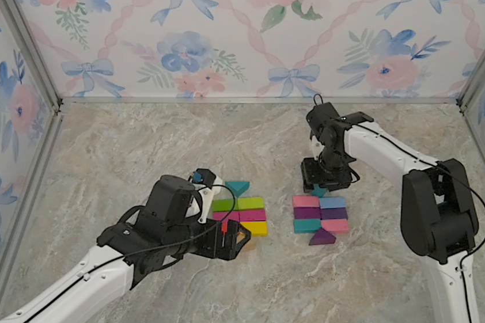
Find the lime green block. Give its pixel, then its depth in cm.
(246, 203), 101.5 cm
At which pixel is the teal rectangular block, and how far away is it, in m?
(300, 225), 0.986 m
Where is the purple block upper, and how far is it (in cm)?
(301, 212), 99.8 cm
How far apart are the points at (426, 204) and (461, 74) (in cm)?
75.2
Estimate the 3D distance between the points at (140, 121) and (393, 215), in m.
0.695
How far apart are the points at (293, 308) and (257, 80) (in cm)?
62.8
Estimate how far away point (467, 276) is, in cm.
63.4
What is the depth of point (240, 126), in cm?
118.2
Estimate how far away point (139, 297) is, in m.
0.879
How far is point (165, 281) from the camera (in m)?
0.905
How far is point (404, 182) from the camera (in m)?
0.621
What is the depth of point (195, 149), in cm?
112.5
